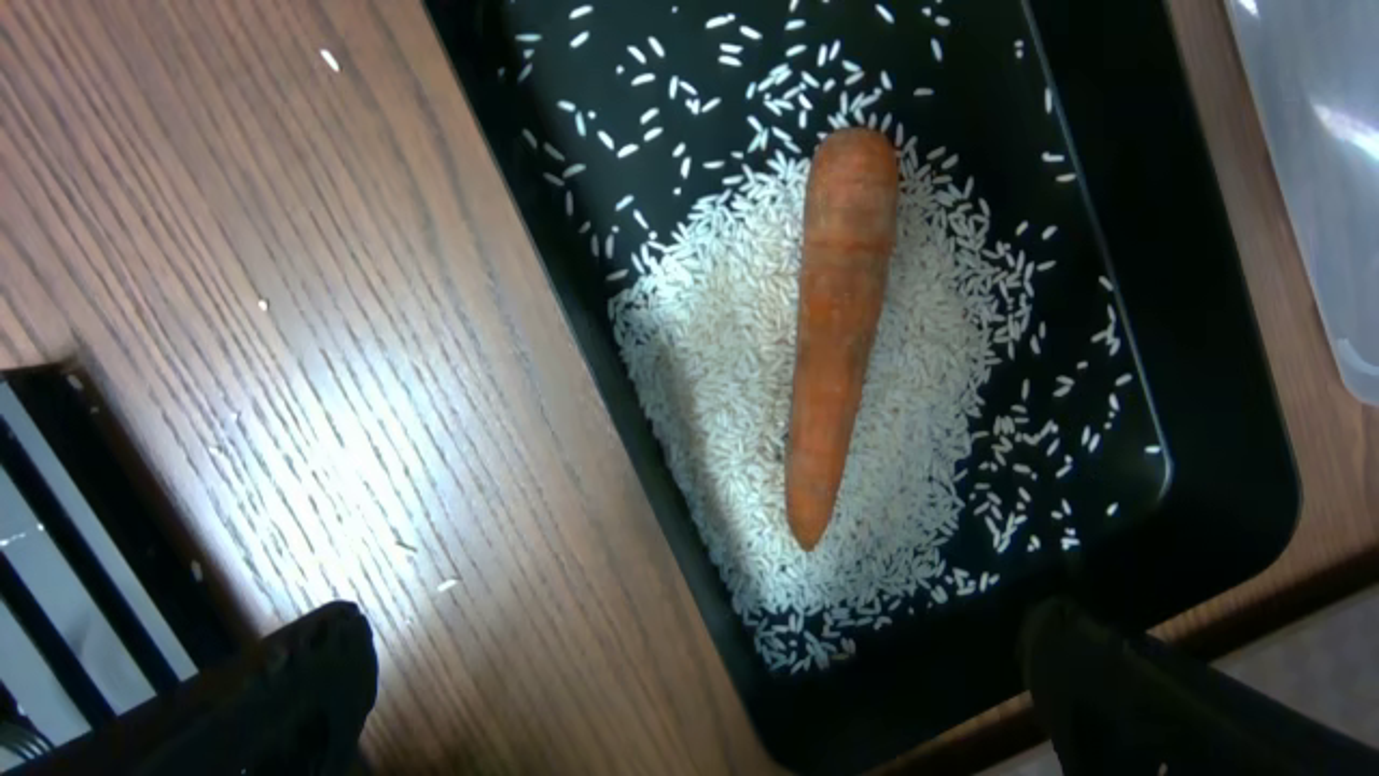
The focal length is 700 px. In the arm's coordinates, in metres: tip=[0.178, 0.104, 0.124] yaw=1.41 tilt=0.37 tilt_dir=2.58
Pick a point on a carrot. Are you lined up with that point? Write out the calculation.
Carrot: at (854, 179)
Going straight down, the gripper lands at: (630, 450)
Error right in the image ≈ 0.063 m
Error up in the image ≈ 0.082 m
Image right, in the arm's axes = (cos(yaw), sin(yaw)) = (cos(1.41), sin(1.41)) = (0.160, 0.987)
Image up, in the arm's axes = (-sin(yaw), cos(yaw)) = (-0.987, 0.160)
Move = error right * image right + error up * image up = 0.063 * (0.160, 0.987) + 0.082 * (-0.987, 0.160) = (-0.071, 0.075) m
Goal = tip + move = (0.178, 0.104) + (-0.071, 0.075) = (0.107, 0.179) m
Length of the move = sqrt((-0.071)^2 + 0.075^2) = 0.103 m
Lined up (within 0.02 m)? 0.103 >= 0.02, so no
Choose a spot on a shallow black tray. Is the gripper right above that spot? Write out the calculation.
Shallow black tray: at (841, 718)
Going straight down, the gripper lands at: (630, 450)
Error right in the image ≈ 0.068 m
Error up in the image ≈ -0.088 m
Image right, in the arm's axes = (cos(yaw), sin(yaw)) = (cos(1.41), sin(1.41)) = (0.160, 0.987)
Image up, in the arm's axes = (-sin(yaw), cos(yaw)) = (-0.987, 0.160)
Move = error right * image right + error up * image up = 0.068 * (0.160, 0.987) + (-0.088) * (-0.987, 0.160) = (0.098, 0.053) m
Goal = tip + move = (0.178, 0.104) + (0.098, 0.053) = (0.276, 0.157) m
Length of the move = sqrt(0.098^2 + 0.053^2) = 0.111 m
Lined up (within 0.02 m)? 0.111 >= 0.02, so no
